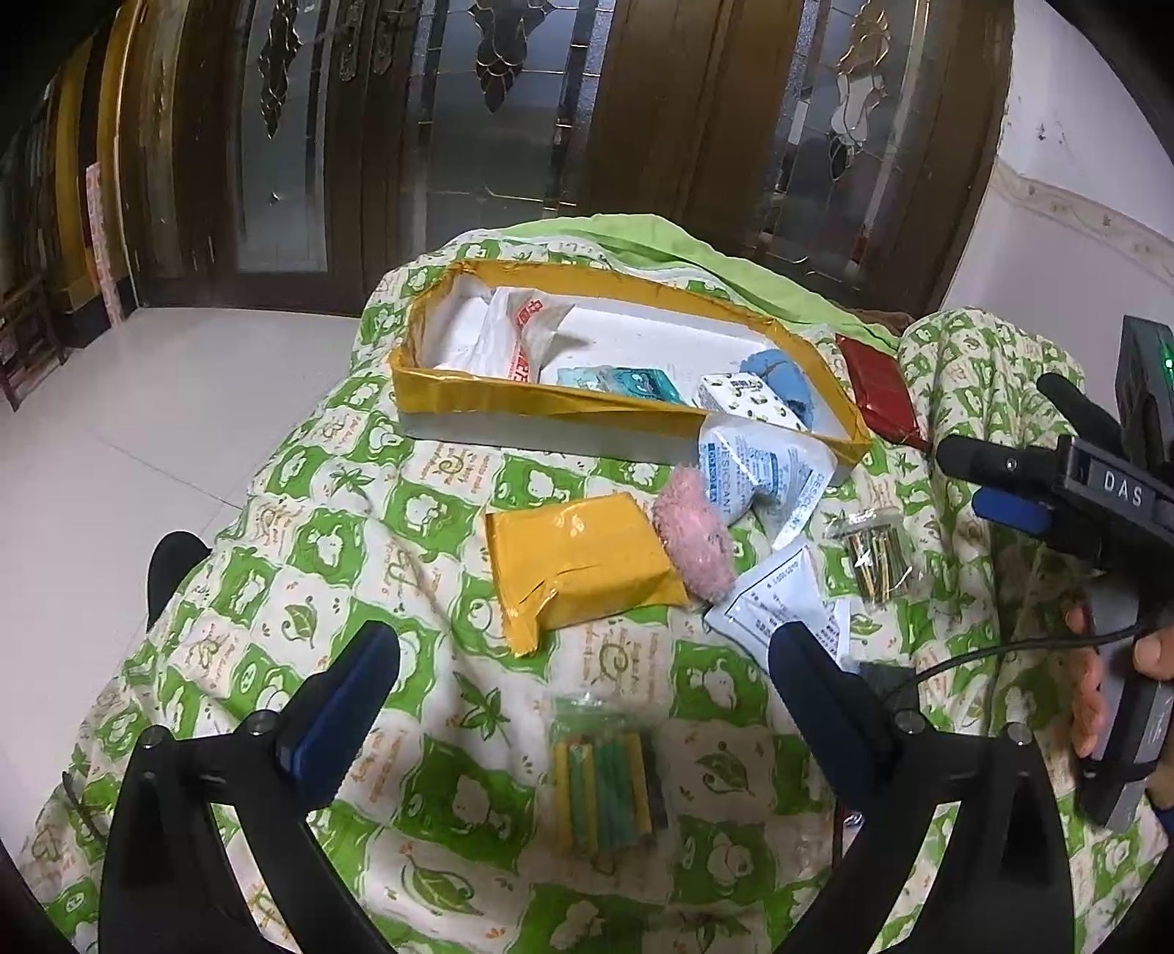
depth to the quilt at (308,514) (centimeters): 19.7
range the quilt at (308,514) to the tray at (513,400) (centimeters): 12.0
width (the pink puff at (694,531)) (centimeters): 2.7
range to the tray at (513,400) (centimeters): 21.7
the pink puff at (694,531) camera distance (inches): 7.2
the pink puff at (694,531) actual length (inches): 2.2
